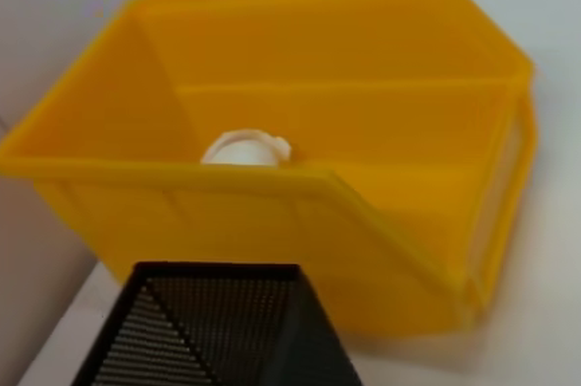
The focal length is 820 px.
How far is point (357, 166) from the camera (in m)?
0.470
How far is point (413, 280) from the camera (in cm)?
32.8
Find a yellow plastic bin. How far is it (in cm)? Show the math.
Location: (392, 86)
Endpoints: (64, 75), (525, 178)
Span in pixels = √((525 - 64)² + (178 - 75)²) = 472 px
Physical span ≈ 23.5 cm
Depth = focal length · physical span / span in pixels = 820 · 23.5 / 472 = 40.8 cm
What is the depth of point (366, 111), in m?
0.440
